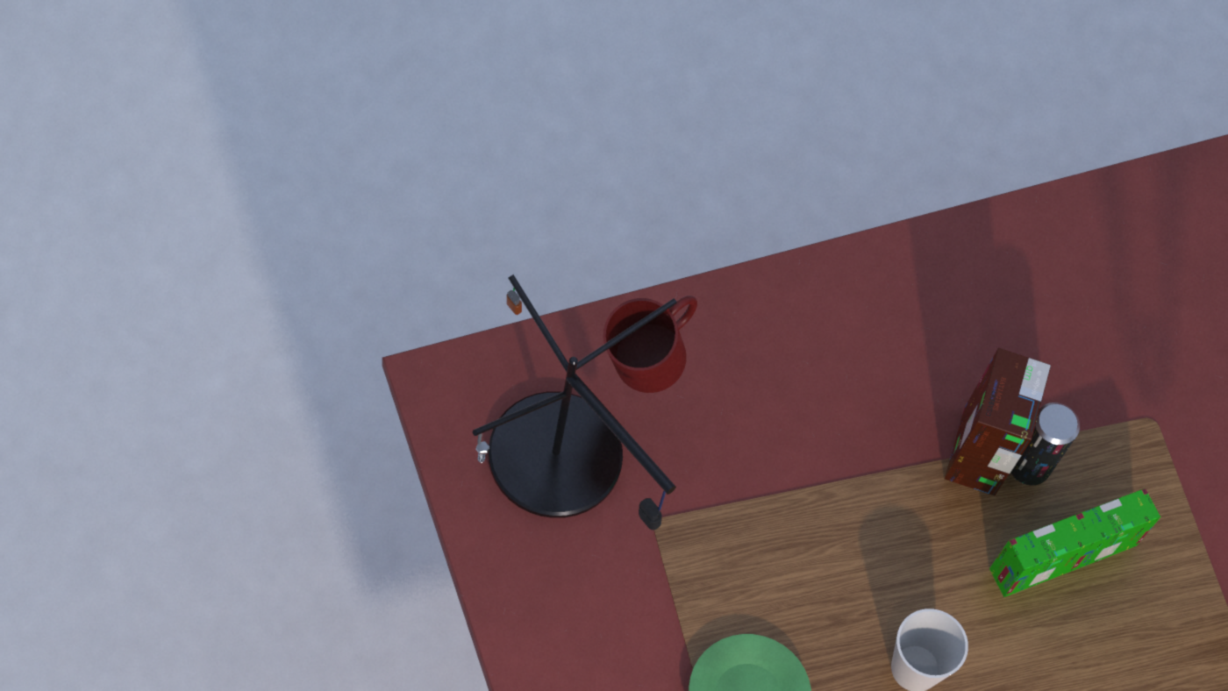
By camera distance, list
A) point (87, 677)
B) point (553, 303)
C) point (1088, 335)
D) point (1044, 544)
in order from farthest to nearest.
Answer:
point (553, 303), point (87, 677), point (1088, 335), point (1044, 544)

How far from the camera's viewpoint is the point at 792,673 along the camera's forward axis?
2.684 m

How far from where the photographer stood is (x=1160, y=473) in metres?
2.852

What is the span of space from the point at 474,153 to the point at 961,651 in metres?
1.629

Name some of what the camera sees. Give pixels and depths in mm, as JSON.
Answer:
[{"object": "plug", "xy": [514, 302], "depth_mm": 2583}, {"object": "box", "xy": [1074, 542], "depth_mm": 2697}]

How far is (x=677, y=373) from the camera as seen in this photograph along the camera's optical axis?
2.691 m

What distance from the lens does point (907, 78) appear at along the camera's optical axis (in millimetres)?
4142

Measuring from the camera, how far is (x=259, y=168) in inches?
155.07

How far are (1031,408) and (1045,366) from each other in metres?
0.057

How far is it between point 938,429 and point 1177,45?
5.378 ft

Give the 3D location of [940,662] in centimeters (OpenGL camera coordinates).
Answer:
(37.5, -36.4, -270.5)

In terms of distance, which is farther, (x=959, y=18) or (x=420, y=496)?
(x=959, y=18)

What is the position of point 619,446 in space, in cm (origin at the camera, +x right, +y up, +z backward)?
(0.7, -12.0, -278.6)

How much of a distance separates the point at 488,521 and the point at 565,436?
13.8cm

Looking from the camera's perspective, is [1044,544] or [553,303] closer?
[1044,544]

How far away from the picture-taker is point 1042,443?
2.722 meters

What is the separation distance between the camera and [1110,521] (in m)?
2.713

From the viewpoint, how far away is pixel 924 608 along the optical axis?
2.748 m
